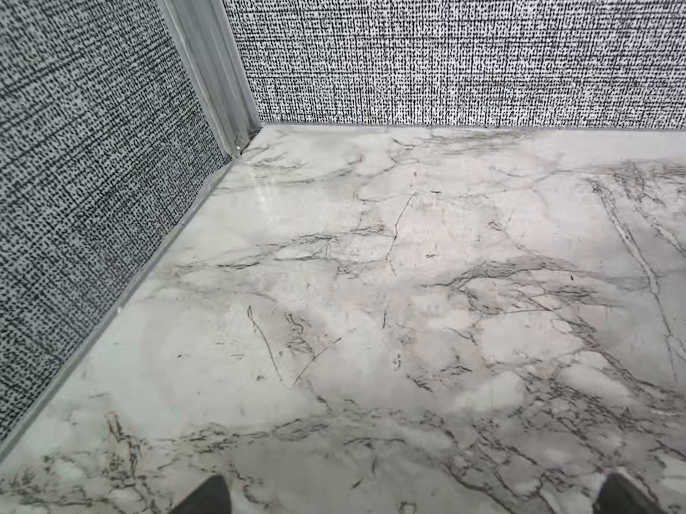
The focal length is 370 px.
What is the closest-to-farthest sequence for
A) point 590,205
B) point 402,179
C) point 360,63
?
point 590,205 < point 402,179 < point 360,63

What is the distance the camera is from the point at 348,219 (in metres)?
0.30

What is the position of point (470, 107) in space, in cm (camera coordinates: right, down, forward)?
(14.6, -15.8, 41.2)

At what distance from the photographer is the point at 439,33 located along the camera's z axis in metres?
0.38

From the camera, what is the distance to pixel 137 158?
385mm

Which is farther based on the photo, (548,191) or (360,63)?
(360,63)

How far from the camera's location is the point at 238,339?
0.785ft

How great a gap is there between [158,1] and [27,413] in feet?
1.14

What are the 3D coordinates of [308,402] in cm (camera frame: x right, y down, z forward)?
(-1.7, 7.3, 19.9)

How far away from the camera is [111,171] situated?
0.36 m

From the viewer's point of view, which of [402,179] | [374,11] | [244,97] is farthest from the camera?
[244,97]

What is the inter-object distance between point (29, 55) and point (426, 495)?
36.5 centimetres

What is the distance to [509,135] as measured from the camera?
356mm

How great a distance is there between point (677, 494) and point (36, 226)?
1.357 feet

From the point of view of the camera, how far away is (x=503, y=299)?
222mm

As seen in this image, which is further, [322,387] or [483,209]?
[483,209]

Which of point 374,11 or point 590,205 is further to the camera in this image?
point 374,11

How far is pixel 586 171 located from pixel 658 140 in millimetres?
94

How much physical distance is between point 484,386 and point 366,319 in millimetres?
81

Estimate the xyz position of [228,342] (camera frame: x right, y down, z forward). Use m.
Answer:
(-0.067, 0.050, 0.239)

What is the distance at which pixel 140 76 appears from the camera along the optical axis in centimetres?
38.7

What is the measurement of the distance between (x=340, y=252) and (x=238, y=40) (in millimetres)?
293

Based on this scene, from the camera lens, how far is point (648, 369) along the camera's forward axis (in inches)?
6.78
